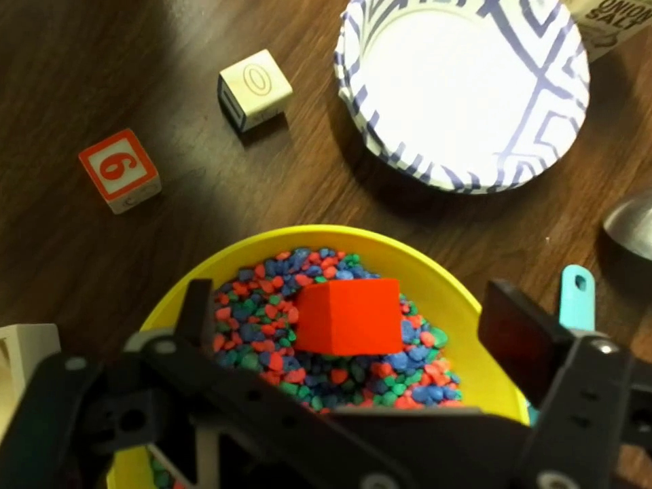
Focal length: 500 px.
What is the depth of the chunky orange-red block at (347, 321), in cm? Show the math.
Actual size ≈ 2.9 cm
Edges: (346, 280), (349, 355)
Size in pixels = sqrt((349 - 346)^2 + (355 - 280)^2) = 75 px
Depth = focal length * actual size / size in pixels = 500 * 2.9 / 75 = 19.3 cm
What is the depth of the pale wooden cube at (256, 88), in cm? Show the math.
Actual size ≈ 3.8 cm
Edges: (223, 105), (283, 75)
Size in pixels = sqrt((283 - 223)^2 + (105 - 75)^2) = 67 px
Depth = focal length * actual size / size in pixels = 500 * 3.8 / 67 = 28.4 cm
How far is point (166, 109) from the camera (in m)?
0.293
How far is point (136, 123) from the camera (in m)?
0.290
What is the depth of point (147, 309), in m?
0.274
